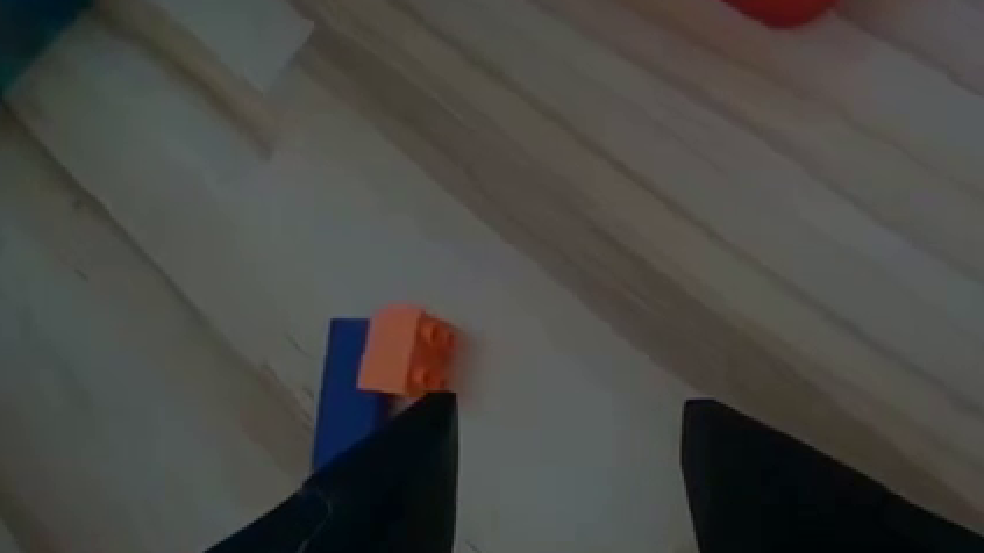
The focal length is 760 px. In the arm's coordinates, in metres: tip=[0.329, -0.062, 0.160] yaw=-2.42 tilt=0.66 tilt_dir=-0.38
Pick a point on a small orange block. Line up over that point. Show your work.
Small orange block: pixel (410, 340)
Going straight down, the gripper lands at: (696, 445)
Gap right in the picture ≈ -0.095 m
Gap up in the picture ≈ 0.037 m
Picture right, in the arm's axes = (cos(yaw), sin(yaw)) = (cos(-2.42), sin(-2.42)) = (-0.751, -0.661)
Picture up, in the arm's axes = (-sin(yaw), cos(yaw)) = (0.661, -0.751)
Move = gap right × picture right + gap up × picture up = -0.095 × (-0.751, -0.661) + 0.037 × (0.661, -0.751) = (0.096, 0.035) m
New position = tip + move = (0.329, -0.062) + (0.096, 0.035) = (0.425, -0.027) m
Distance to move = √(0.096² + 0.035²) = 0.102 m
Lined up already (within 0.02 m)? 0.102 ≥ 0.02, so no
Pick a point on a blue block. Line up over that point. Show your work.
Blue block: pixel (352, 410)
Going straight down, the gripper lands at: (696, 445)
Gap right in the picture ≈ -0.126 m
Gap up in the picture ≈ 0.013 m
Picture right, in the arm's axes = (cos(yaw), sin(yaw)) = (cos(-2.42), sin(-2.42)) = (-0.751, -0.661)
Picture up, in the arm's axes = (-sin(yaw), cos(yaw)) = (0.661, -0.751)
Move = gap right × picture right + gap up × picture up = -0.126 × (-0.751, -0.661) + 0.013 × (0.661, -0.751) = (0.103, 0.074) m
New position = tip + move = (0.329, -0.062) + (0.103, 0.074) = (0.432, 0.012) m
Distance to move = √(0.103² + 0.074²) = 0.127 m
Lined up already (within 0.02 m)? 0.127 ≥ 0.02, so no
